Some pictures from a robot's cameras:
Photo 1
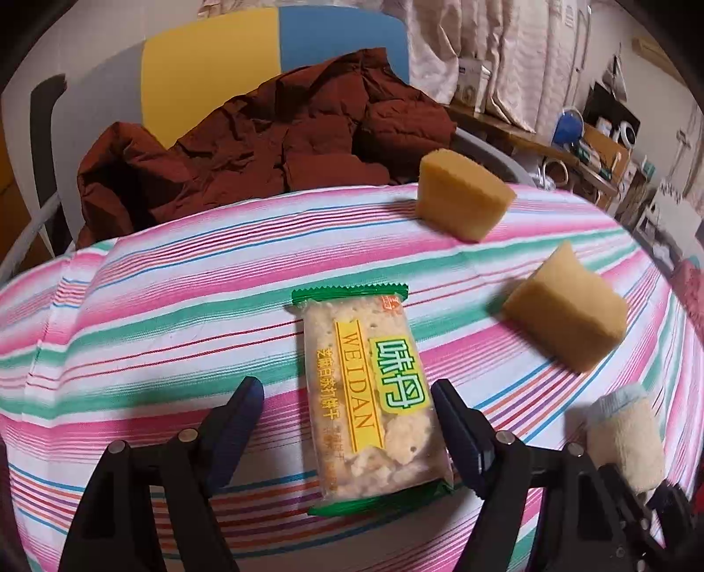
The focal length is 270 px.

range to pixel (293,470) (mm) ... 95
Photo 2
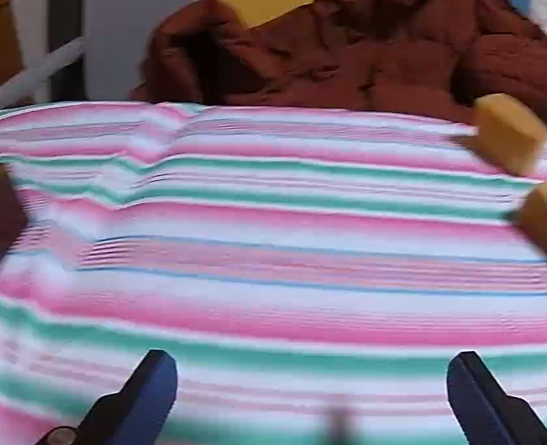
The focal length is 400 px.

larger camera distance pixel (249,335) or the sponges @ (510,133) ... sponges @ (510,133)
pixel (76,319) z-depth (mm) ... 214
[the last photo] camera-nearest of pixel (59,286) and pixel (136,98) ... pixel (59,286)
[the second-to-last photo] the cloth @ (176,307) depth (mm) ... 141
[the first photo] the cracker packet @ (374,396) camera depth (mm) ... 99
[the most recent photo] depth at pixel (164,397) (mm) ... 101
